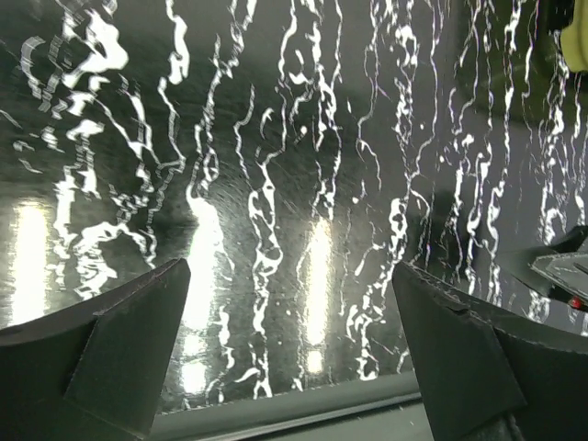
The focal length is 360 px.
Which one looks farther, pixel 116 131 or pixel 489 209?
pixel 489 209

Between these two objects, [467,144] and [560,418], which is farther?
[467,144]

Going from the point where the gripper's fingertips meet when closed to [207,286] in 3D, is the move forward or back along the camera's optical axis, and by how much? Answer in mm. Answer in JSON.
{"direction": "forward", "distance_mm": 159}

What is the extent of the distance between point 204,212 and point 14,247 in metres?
0.134

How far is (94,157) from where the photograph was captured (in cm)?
26.4

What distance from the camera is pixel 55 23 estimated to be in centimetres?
24.8

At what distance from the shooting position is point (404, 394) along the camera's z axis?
1.403 ft

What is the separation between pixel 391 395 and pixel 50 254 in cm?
37.7

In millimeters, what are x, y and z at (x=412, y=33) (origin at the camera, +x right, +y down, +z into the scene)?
(130, -212, 396)

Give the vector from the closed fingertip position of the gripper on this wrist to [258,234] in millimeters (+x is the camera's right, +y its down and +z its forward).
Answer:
(-32, -9, 178)

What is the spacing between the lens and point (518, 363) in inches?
2.65

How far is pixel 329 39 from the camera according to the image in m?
0.349

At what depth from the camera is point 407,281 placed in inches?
5.25

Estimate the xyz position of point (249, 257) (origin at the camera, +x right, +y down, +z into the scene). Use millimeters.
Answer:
(-41, 30, 324)

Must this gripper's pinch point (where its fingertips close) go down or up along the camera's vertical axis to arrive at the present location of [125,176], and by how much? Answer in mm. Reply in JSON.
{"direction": "up", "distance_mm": 56}

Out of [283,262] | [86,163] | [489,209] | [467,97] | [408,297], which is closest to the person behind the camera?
[408,297]

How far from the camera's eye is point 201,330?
1.011ft

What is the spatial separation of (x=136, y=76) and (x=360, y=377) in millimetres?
361

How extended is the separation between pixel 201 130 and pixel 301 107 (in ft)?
0.325

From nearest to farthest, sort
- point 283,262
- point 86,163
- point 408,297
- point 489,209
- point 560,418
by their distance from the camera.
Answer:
1. point 560,418
2. point 408,297
3. point 86,163
4. point 283,262
5. point 489,209

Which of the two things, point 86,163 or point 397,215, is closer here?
point 86,163

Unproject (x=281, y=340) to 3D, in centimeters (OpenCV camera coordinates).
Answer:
(-1.3, 11.2, 34.4)

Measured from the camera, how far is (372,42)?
372mm

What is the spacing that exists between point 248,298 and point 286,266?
0.150 ft

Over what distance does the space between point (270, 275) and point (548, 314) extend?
482 mm

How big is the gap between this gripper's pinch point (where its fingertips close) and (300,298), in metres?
0.209

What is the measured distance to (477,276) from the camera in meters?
0.469
